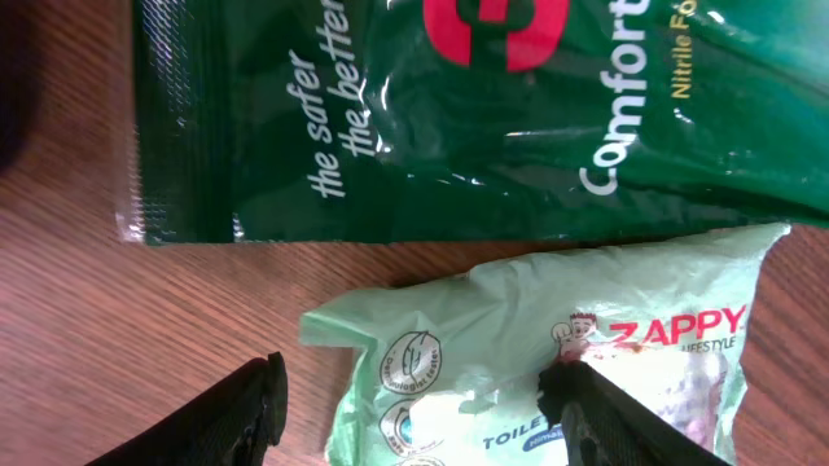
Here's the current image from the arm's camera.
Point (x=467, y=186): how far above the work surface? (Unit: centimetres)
1.5
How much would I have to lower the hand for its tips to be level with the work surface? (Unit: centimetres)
2.7
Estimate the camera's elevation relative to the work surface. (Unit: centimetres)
11.0
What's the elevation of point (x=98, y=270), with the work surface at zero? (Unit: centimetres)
0.0
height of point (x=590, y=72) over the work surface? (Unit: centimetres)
1.7
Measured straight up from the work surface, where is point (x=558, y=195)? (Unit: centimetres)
1.6
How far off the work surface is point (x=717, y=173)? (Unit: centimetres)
1.7
